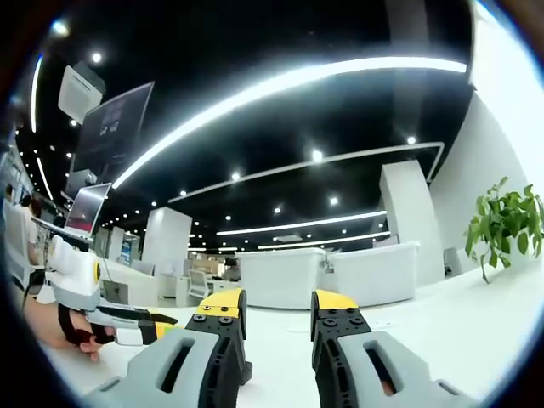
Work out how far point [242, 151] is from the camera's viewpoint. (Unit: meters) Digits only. 3.06
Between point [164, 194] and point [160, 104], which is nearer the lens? point [160, 104]
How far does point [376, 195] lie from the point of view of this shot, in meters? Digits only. 4.08
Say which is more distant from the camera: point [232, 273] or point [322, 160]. point [232, 273]
